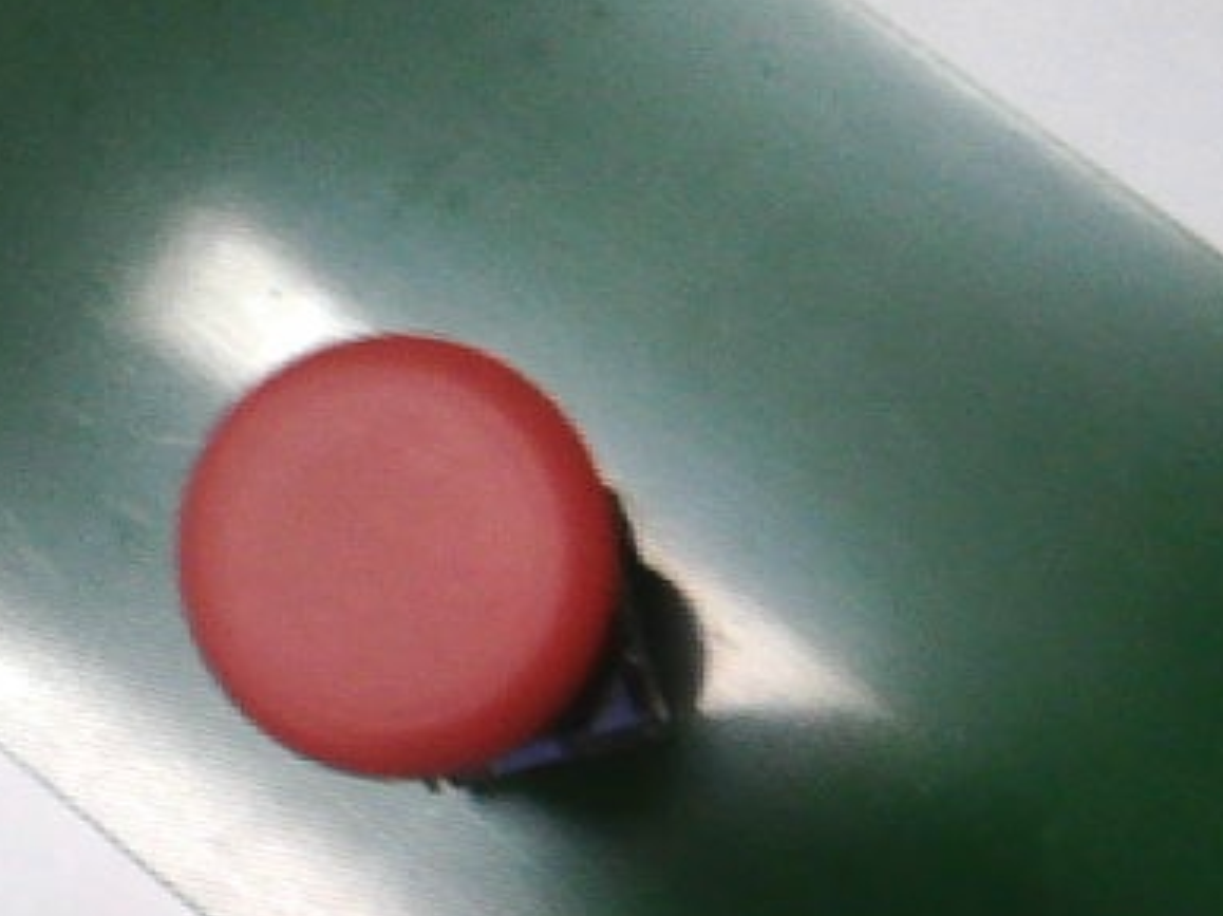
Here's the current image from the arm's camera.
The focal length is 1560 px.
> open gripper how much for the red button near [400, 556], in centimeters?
~3.4 cm.
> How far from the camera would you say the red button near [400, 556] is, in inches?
~4.7 in.
